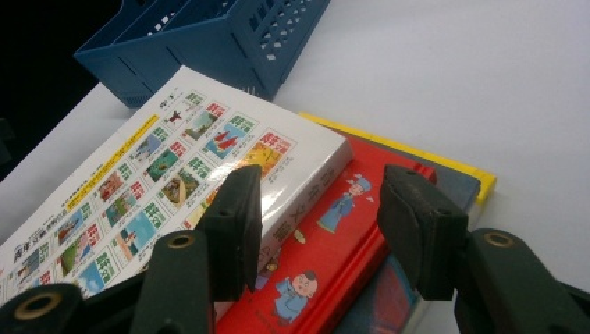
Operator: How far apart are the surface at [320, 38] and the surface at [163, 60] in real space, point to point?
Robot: 17.0 cm
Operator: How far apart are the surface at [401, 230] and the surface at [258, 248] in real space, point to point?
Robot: 4.1 cm
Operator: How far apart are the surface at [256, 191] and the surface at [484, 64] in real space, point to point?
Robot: 22.1 cm
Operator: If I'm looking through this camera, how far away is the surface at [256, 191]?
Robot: 9.3 cm
